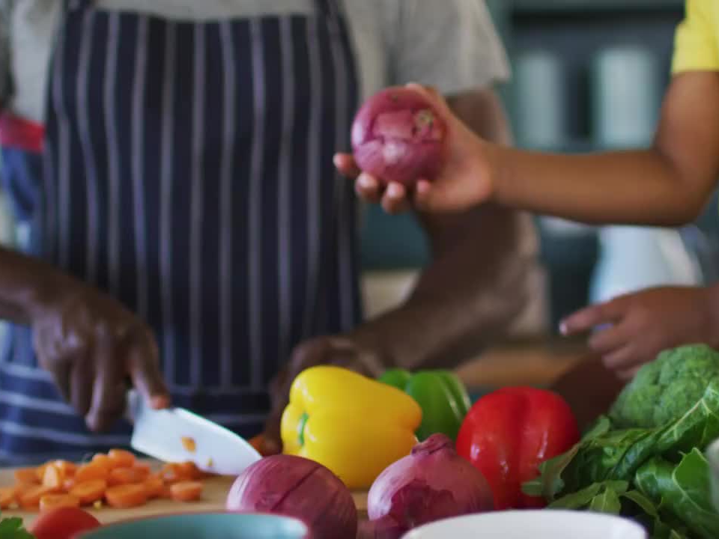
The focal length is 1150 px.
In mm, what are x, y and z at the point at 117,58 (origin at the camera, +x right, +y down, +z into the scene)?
(-294, -258, 1420)

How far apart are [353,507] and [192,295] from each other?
811mm

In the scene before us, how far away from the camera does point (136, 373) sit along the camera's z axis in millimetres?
1153

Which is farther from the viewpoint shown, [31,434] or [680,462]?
[31,434]

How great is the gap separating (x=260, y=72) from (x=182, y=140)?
0.42 ft

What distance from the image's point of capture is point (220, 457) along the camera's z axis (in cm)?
100

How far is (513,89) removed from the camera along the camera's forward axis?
3.03 meters

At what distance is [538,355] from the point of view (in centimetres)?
256

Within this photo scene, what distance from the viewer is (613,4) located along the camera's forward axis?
3.05 m

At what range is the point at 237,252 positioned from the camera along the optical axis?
147 centimetres

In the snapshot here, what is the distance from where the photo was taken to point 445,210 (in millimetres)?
1053

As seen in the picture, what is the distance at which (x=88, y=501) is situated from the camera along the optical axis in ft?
2.96

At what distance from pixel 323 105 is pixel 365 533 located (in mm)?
868

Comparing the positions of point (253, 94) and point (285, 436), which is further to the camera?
point (253, 94)

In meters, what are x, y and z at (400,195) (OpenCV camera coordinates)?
(0.04, -0.07, 1.02)

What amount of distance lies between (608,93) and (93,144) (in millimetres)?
1865

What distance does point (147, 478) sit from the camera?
3.10 feet

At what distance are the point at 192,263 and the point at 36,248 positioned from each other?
0.22 m

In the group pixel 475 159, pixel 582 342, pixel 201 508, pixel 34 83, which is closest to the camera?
pixel 201 508

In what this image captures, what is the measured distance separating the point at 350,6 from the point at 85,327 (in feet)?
1.82

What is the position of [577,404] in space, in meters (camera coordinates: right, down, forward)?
(0.19, 0.12, 1.02)

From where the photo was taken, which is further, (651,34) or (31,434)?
(651,34)

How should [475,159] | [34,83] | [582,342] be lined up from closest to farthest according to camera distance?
[475,159]
[34,83]
[582,342]
